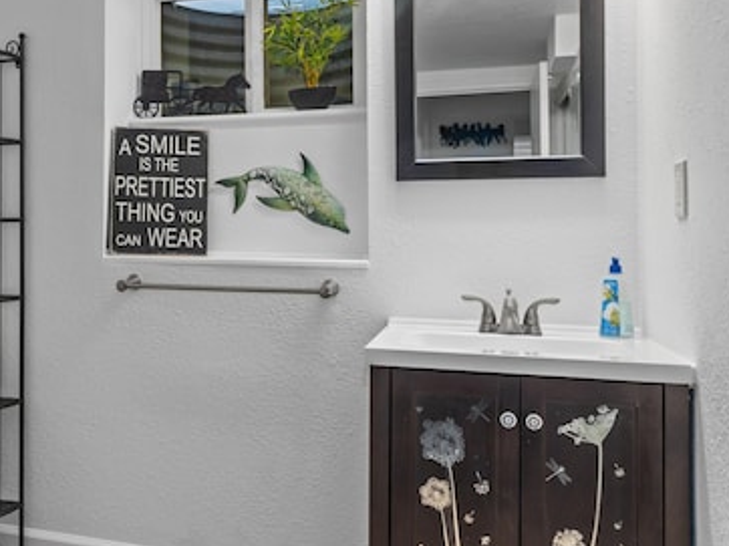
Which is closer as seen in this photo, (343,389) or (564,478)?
(564,478)

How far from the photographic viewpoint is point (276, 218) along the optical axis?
2.64 meters

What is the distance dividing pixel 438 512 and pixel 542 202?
992mm

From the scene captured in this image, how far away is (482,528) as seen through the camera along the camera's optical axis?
6.01 feet

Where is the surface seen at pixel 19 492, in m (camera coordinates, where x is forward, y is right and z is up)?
(2.63, -1.26, -0.80)

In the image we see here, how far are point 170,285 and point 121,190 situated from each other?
0.39 meters

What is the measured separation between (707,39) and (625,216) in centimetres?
76

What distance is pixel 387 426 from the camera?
6.14 ft

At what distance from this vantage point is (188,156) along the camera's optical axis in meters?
2.63

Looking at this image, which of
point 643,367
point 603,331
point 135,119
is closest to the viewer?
point 643,367

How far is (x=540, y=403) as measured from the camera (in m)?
1.82

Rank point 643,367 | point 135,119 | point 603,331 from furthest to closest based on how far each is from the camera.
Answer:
point 135,119, point 603,331, point 643,367

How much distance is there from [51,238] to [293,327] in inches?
37.5

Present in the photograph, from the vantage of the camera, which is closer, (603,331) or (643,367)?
(643,367)

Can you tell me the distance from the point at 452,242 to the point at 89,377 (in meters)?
1.34

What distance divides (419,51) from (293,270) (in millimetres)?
790

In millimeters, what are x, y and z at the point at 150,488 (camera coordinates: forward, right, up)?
(2565, -747, -750)

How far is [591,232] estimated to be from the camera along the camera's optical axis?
2336 mm

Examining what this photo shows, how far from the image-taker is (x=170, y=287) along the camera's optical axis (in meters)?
2.51

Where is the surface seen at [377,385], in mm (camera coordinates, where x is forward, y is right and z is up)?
(1877, 26, -275)

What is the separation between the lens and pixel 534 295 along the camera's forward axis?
2.36m

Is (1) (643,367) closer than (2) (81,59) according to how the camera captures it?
Yes

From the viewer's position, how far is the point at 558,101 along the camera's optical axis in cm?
231
